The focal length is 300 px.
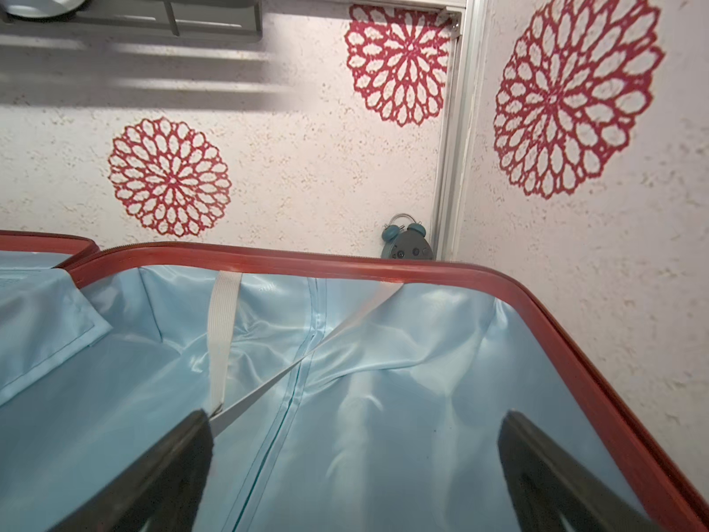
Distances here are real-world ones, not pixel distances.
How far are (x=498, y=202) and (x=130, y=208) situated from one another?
56.3cm

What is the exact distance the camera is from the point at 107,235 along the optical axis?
480 millimetres

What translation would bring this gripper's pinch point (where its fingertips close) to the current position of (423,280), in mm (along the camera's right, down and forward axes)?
(67, -37, 196)

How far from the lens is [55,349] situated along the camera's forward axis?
0.242 metres

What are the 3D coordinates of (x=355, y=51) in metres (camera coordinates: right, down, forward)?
(0.001, -0.304, 0.449)

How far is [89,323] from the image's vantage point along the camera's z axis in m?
0.266

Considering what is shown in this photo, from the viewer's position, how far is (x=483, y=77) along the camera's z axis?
0.419 meters

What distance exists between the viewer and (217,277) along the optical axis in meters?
0.304

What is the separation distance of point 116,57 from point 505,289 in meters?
0.560

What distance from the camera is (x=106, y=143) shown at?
1.442ft

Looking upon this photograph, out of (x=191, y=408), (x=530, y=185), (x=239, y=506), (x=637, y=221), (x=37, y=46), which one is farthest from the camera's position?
(x=37, y=46)

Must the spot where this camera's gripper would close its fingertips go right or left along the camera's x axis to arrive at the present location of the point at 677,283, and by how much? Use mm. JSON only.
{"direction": "right", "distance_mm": 243}

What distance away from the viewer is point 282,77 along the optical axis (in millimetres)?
447

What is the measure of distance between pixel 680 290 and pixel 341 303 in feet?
0.899

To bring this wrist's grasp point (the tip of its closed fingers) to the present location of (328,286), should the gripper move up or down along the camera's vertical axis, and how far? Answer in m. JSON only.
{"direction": "up", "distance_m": 0.031}

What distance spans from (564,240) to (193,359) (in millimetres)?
422

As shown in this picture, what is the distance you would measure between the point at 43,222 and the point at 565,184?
71.4 cm

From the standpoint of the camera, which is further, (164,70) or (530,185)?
(164,70)

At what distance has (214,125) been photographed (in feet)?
1.493

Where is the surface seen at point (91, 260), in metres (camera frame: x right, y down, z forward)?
(-0.251, -0.005, 0.284)

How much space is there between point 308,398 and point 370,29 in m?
0.479

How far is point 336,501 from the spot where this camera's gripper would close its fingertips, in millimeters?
169

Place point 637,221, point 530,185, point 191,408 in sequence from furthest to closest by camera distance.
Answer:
point 530,185 > point 191,408 > point 637,221

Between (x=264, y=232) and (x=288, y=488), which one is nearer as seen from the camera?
(x=288, y=488)

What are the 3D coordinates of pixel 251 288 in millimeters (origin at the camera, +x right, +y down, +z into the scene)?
(-106, 22, 310)

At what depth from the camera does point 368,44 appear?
449 mm
